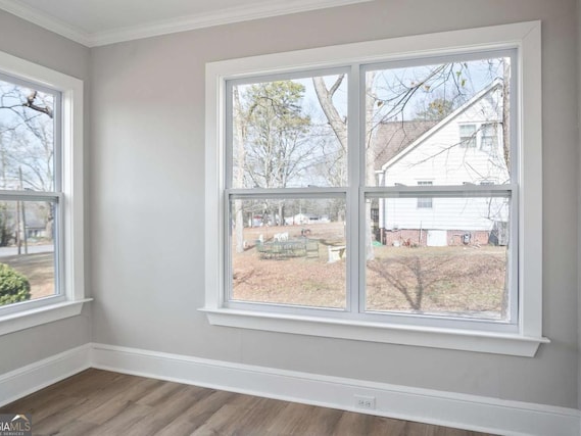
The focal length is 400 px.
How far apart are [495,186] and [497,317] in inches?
30.9

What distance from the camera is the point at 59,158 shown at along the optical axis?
3143mm

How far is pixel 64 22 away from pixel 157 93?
2.74 ft

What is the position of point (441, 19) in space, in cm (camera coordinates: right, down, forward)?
(92, -120, 242)

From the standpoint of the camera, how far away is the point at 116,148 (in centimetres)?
322

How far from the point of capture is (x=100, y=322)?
10.9ft

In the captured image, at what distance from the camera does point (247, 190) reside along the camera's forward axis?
2897 mm

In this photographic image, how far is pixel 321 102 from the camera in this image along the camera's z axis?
109 inches

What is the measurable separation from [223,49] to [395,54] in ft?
4.06

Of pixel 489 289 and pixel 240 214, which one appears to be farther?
pixel 240 214

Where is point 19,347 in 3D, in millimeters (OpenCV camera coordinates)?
(-1883, 903, 2794)

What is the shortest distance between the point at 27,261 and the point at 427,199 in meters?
2.84

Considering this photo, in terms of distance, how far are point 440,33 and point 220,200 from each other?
181cm

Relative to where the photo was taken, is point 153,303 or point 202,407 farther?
point 153,303

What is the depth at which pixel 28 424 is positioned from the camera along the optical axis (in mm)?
2423

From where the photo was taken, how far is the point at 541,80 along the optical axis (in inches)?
88.1

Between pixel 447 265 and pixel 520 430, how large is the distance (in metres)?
1.00

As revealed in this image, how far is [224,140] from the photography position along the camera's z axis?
2.96 m

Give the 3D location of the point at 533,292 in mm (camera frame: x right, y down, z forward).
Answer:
(1380, 423, 2258)

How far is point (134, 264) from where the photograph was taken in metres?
3.18

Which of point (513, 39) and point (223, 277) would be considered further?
point (223, 277)
